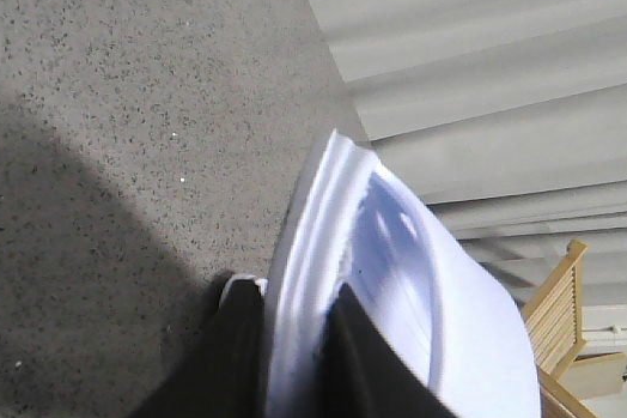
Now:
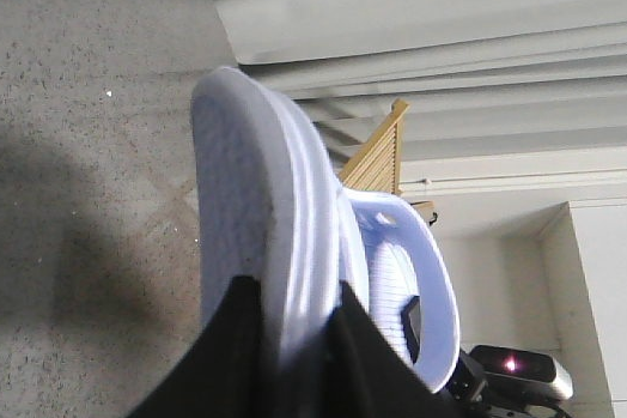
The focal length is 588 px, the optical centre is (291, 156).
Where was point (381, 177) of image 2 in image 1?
[561, 324]
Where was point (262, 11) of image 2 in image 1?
[421, 156]
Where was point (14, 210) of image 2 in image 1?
hidden
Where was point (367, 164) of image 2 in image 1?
[546, 309]
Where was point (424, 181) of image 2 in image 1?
[612, 329]
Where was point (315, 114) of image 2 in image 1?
[481, 255]
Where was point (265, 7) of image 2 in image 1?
[424, 153]
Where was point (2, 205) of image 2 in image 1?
hidden
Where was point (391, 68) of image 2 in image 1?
[563, 207]
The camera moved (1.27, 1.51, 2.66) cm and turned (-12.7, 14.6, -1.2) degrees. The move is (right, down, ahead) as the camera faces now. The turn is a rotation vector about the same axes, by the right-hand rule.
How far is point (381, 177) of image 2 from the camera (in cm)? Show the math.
Match in image 1: (561, 324)
Lens distortion: small
Corrected for the turn = (561, 324) rotated by (12.7, -14.6, 1.2) degrees = (387, 185)
Shift in y = 185 − 177 = 8 px, too small to triangulate
Depth ≈ 118.8 cm
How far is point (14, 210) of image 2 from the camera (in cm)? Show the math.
Match in image 1: hidden, so can't triangulate
Depth ≈ 33.1 cm
